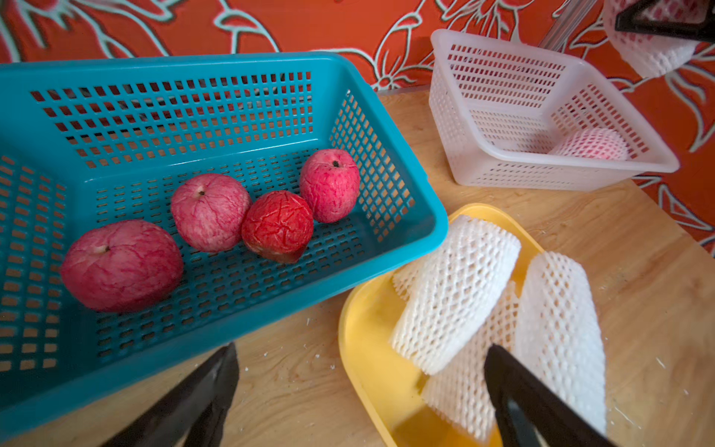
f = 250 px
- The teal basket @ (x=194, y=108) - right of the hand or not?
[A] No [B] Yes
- A
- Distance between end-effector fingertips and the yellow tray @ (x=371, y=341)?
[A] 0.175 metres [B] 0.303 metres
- A
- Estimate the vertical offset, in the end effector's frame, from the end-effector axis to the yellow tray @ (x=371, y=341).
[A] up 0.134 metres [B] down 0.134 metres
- B
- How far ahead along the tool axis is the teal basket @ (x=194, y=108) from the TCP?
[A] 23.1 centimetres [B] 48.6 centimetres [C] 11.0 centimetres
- A
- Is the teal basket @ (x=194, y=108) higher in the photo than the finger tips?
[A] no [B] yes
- B
